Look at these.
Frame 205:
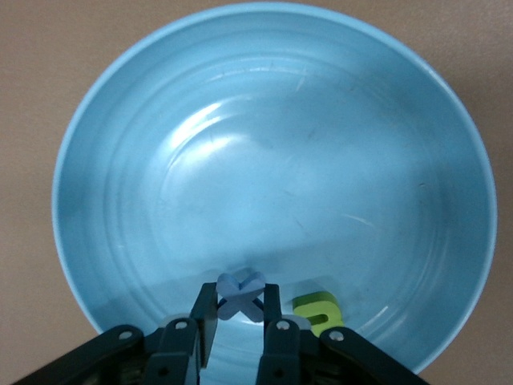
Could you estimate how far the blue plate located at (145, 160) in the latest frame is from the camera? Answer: 15.6 cm
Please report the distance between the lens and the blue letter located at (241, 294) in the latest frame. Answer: 14.6 cm
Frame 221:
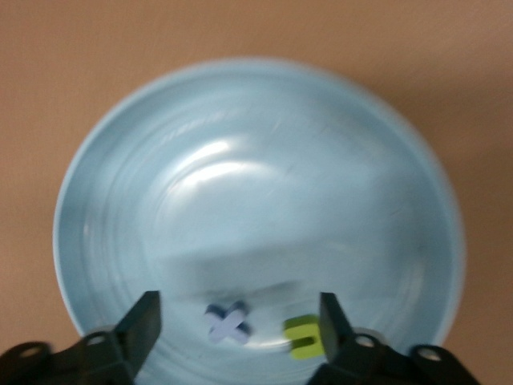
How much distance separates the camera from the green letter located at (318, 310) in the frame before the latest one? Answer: 16.3 cm
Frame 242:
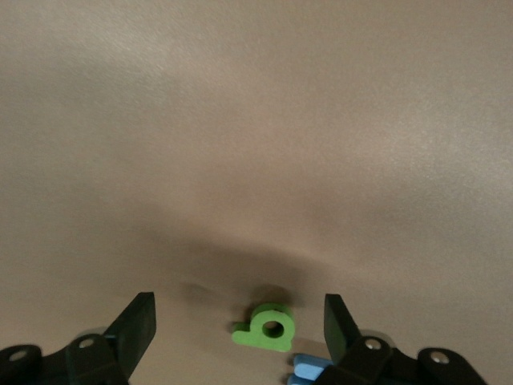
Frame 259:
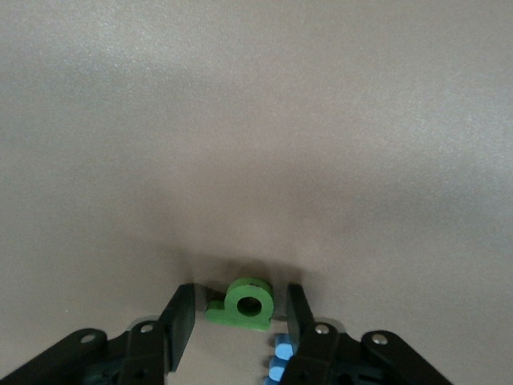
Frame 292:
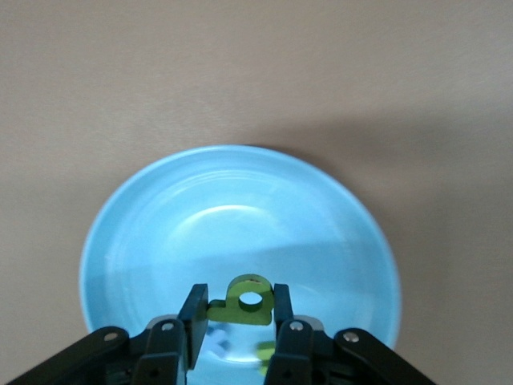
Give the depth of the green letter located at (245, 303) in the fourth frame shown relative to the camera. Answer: 15.3 cm
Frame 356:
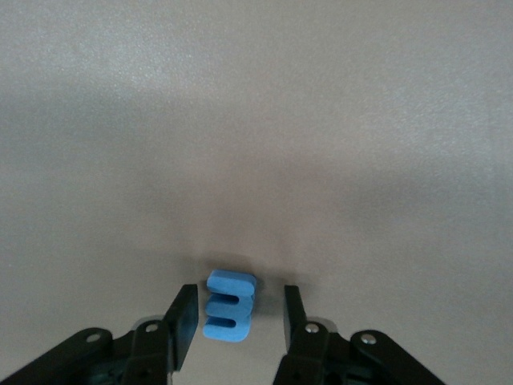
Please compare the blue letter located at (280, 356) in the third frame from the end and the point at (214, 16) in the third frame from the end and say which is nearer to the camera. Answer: The point at (214, 16) in the third frame from the end
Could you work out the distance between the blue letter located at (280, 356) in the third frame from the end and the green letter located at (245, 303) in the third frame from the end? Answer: 3.2 cm
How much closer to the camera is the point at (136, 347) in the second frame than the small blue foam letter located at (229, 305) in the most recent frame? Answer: 3.0 cm
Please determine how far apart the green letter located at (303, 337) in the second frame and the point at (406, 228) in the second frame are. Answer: 8.1 cm
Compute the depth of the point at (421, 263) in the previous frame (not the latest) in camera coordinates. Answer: 20.1 cm
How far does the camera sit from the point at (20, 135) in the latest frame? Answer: 15.1 cm
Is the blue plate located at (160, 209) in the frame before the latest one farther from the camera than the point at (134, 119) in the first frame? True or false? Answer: True
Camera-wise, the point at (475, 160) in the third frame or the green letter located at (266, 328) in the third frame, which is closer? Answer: The point at (475, 160) in the third frame
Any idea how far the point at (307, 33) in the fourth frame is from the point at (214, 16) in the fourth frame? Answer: 3.9 cm
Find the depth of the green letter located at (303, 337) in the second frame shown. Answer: 17.2 cm
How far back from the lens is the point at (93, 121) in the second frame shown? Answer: 16.7 cm
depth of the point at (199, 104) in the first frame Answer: 14.7 cm
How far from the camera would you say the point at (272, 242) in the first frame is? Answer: 16.3 cm
